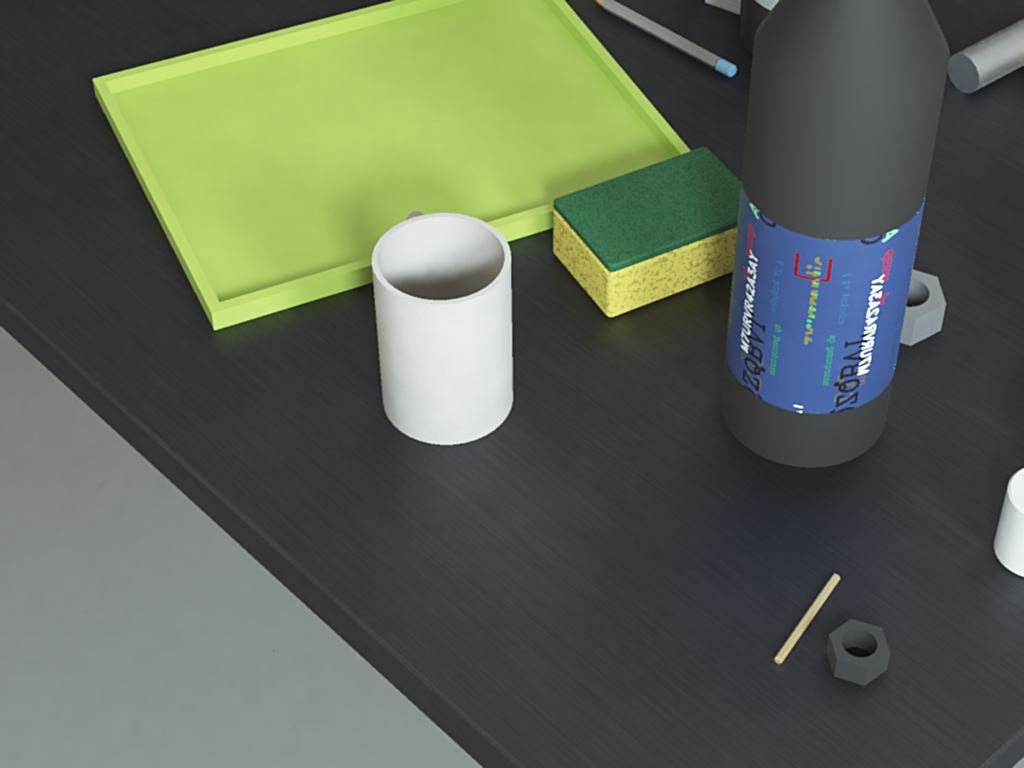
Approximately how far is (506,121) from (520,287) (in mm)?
152

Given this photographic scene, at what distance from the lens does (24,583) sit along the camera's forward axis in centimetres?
218.0

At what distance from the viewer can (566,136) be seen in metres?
1.223

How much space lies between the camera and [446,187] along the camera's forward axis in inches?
46.82

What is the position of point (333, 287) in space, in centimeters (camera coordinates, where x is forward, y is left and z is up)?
(112.3, 10.2, 5.5)

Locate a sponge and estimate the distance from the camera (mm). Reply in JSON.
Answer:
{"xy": [650, 230], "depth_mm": 1102}

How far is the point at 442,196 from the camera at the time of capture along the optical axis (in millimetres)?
1183

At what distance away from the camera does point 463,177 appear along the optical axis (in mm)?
1196

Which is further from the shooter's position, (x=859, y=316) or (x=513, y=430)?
(x=513, y=430)

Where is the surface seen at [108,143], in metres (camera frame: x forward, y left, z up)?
(1.228, 0.251, 0.150)

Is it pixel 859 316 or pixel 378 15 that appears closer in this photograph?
pixel 859 316

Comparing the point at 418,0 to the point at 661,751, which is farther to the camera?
the point at 418,0

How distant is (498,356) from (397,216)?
0.187 meters

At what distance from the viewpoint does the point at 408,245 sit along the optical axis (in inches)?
40.36

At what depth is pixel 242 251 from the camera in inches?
45.25

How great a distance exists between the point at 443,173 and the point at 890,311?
33.8cm

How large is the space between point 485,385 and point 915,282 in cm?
25.9

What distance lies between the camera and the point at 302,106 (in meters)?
1.248
